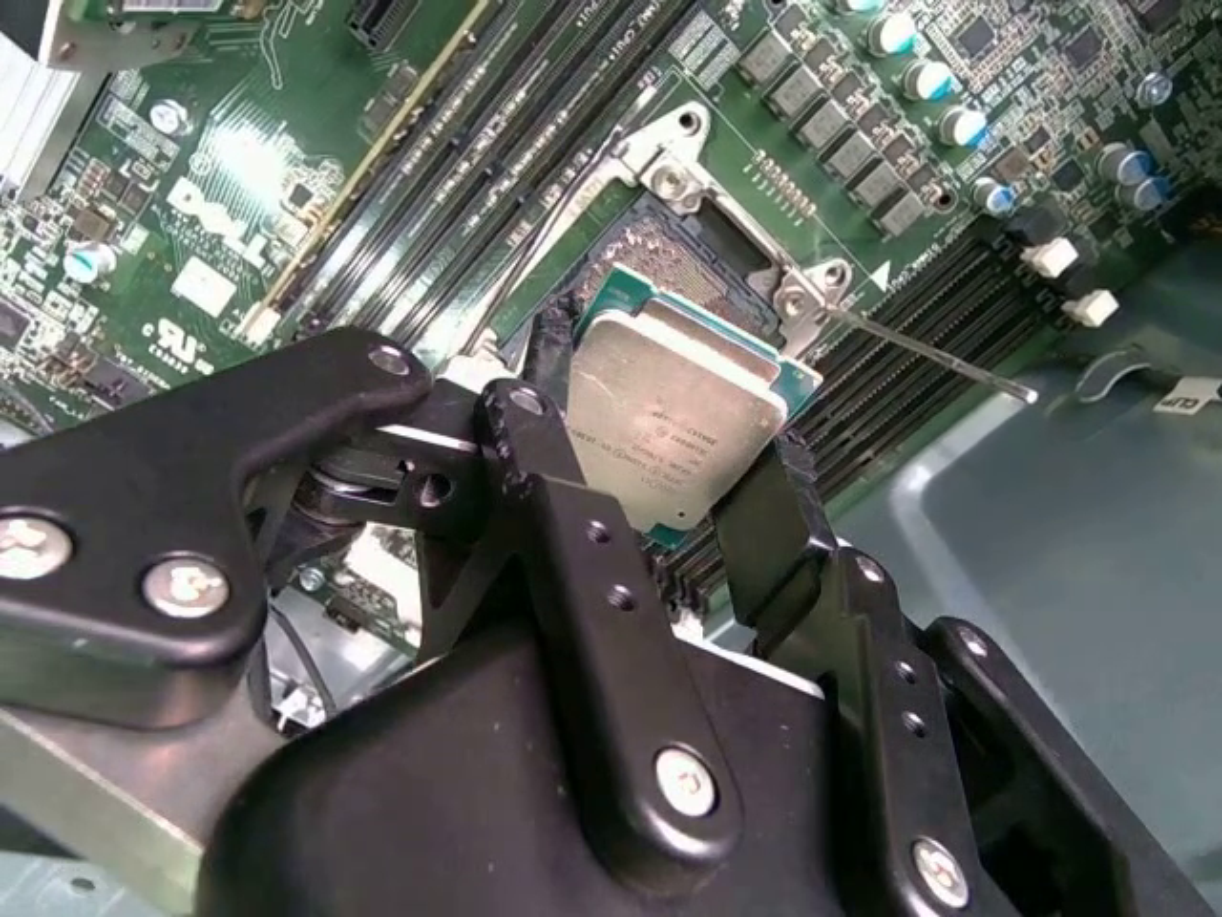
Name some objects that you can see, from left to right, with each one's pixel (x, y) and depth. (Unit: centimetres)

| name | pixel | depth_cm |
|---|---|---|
| cylindrical capacitor | [92, 262] | 18.7 |
| cylindrical capacitor | [168, 117] | 17.6 |
| black RAM slot | [316, 308] | 19.8 |
| green motherboard | [409, 170] | 18.3 |
| black RAM slot | [426, 230] | 19.0 |
| cylindrical capacitor | [892, 33] | 16.6 |
| cylindrical capacitor | [925, 81] | 17.1 |
| cylindrical capacitor | [961, 125] | 17.6 |
| black RAM slot | [974, 302] | 20.4 |
| cylindrical capacitor | [997, 199] | 18.5 |
| cylindrical capacitor | [1123, 165] | 18.2 |
| cylindrical capacitor | [1148, 195] | 18.6 |

